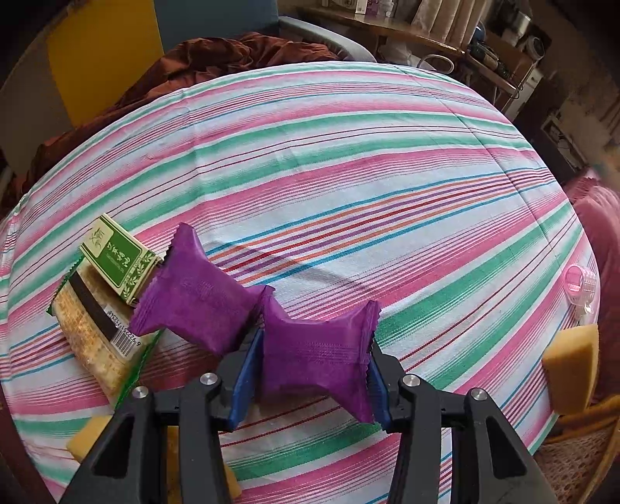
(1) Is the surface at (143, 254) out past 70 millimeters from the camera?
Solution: Yes
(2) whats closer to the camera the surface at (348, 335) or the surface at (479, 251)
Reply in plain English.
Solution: Looks like the surface at (348, 335).
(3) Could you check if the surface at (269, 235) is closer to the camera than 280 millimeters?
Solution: Yes
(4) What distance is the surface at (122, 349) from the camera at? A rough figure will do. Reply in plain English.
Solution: Around 91 millimeters.
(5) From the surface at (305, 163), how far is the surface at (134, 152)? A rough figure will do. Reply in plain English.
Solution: Somewhere around 175 millimeters.
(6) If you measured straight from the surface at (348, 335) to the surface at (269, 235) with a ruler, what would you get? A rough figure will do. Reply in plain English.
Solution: Roughly 80 millimeters.
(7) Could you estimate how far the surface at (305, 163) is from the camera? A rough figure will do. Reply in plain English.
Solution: Somewhere near 167 millimeters.
